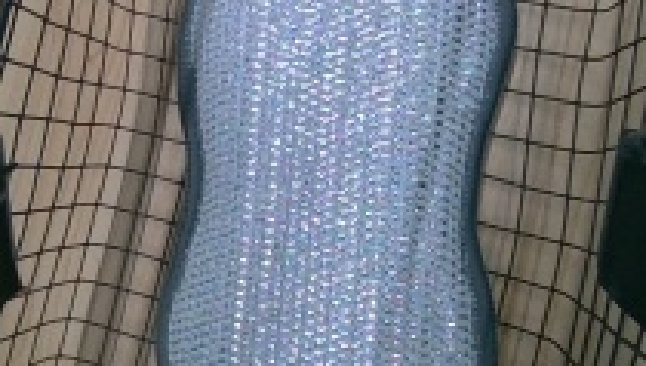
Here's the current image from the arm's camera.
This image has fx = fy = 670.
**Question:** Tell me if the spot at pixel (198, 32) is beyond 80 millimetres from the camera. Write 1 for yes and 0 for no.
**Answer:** 1

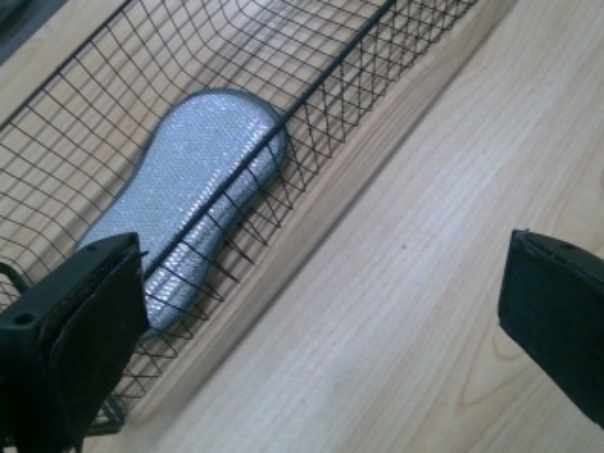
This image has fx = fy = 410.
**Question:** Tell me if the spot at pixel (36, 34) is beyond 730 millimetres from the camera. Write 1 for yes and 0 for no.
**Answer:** 0

